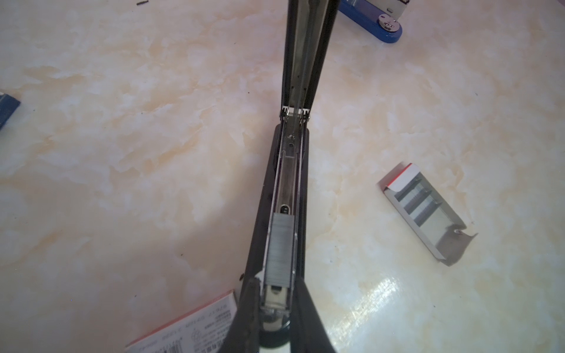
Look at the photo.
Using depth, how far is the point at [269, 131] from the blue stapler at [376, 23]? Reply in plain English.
The segment joining the point at [269, 131] and the blue stapler at [376, 23] has a length of 198mm.

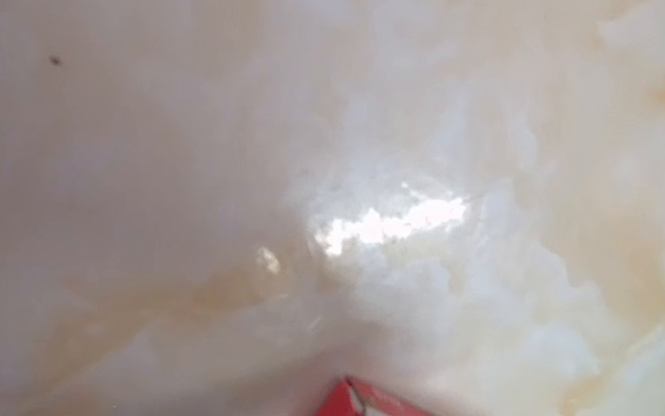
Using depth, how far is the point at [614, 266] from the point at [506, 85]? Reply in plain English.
The segment joining the point at [614, 266] and the point at [506, 85] has a length of 55mm.

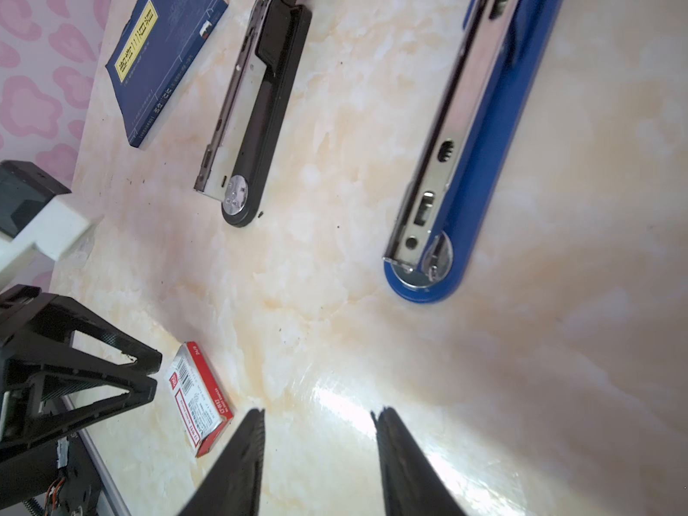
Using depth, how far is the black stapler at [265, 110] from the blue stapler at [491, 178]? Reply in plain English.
The segment joining the black stapler at [265, 110] and the blue stapler at [491, 178] has a length of 157mm.

